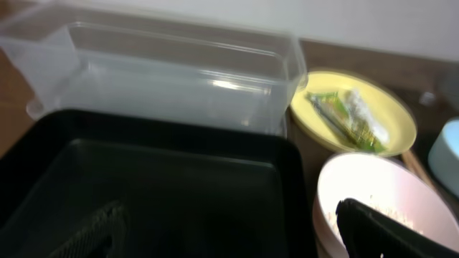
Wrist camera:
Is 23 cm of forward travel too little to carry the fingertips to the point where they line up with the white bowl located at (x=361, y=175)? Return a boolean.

false

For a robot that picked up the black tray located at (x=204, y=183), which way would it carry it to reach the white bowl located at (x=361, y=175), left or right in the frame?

right

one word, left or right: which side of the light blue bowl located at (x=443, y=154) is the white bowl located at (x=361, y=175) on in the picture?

left

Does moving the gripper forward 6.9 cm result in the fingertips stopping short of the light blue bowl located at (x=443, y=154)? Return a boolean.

true

